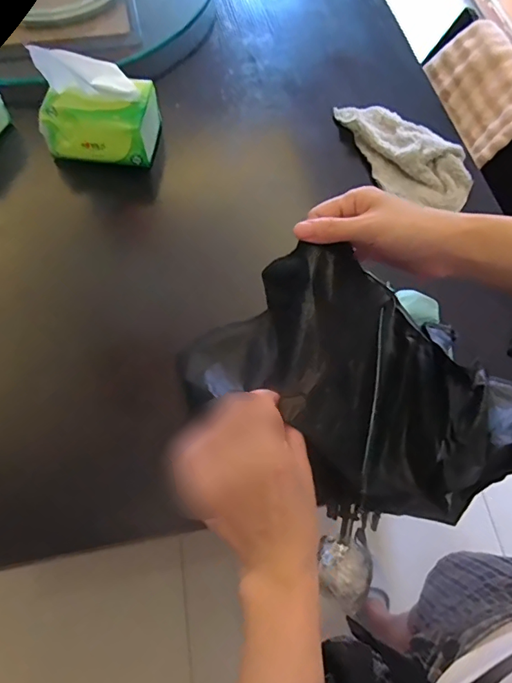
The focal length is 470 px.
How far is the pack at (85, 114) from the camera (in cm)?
59.6
